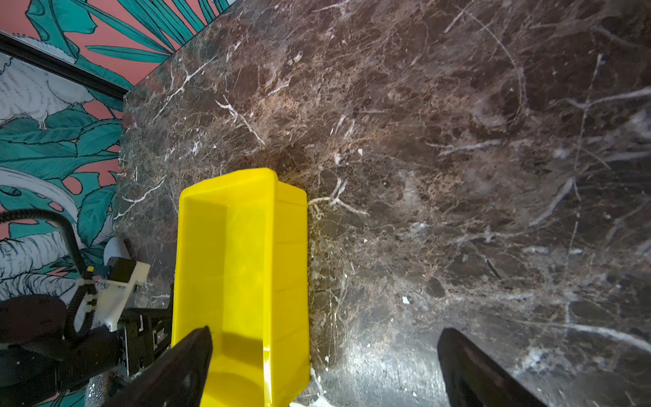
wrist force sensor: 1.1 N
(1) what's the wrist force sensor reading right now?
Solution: it's reading 1.1 N.
(2) Tell me: the yellow bin near [239, 264] or the spot at pixel [552, 110], which is nearer the camera?
Solution: The spot at pixel [552, 110]
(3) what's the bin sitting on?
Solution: the bin is on the dark, veined tabletop.
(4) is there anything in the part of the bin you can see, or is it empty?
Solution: the part in view looks empty.
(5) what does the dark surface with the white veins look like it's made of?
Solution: it looks like brown marble, or something made to look like it.
(6) Check which of the spot at pixel [452, 369] and the spot at pixel [501, 149] is farther from the camera.
Solution: The spot at pixel [501, 149]
